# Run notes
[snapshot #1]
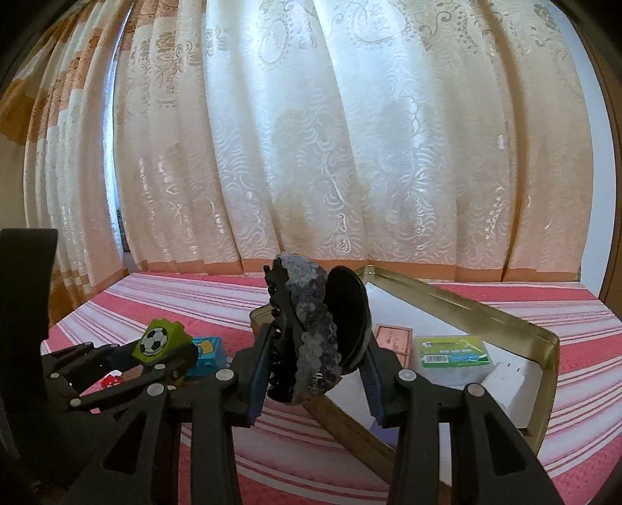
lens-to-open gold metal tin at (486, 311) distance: 213 millimeters
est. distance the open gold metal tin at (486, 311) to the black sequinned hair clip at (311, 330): 226 millimeters
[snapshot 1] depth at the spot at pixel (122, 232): 532 millimeters
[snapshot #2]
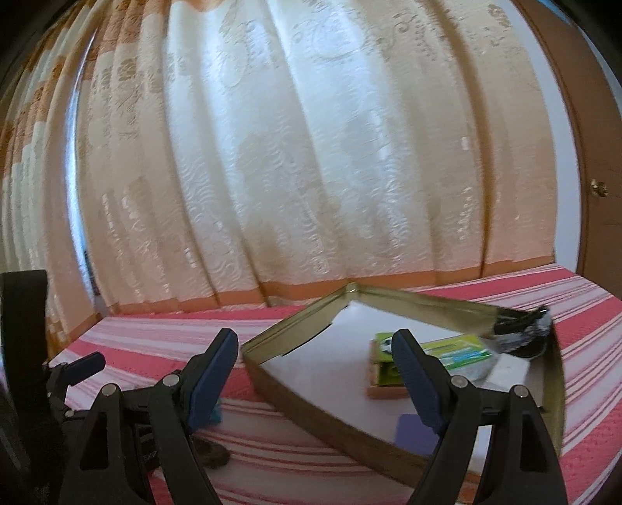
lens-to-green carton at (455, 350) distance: 190 millimeters
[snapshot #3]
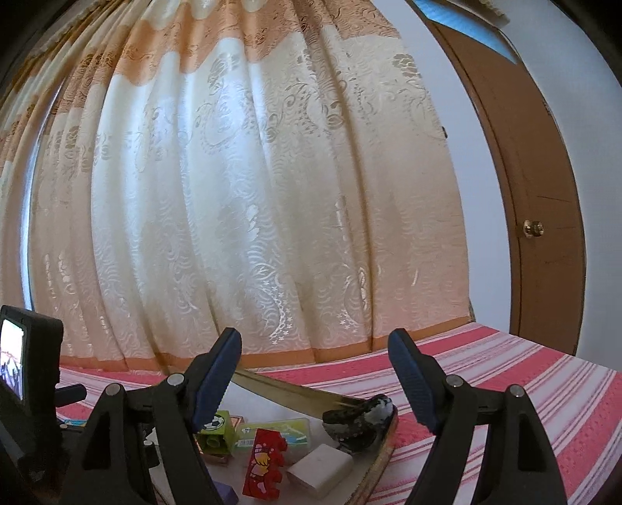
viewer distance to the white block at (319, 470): 142 millimeters
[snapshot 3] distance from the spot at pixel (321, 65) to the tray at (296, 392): 566 millimeters
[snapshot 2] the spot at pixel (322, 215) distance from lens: 359 millimeters
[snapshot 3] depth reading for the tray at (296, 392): 257 millimeters
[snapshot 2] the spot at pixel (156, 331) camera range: 371 millimeters
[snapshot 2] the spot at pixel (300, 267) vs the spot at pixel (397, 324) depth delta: 103 millimeters
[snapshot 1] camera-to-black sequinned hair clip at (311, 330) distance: 99 millimeters
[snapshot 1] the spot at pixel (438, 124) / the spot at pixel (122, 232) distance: 797 millimeters
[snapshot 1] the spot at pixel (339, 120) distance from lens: 306 millimeters
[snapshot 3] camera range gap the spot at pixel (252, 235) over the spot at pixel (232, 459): 204 millimeters
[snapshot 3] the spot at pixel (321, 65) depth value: 354 millimeters
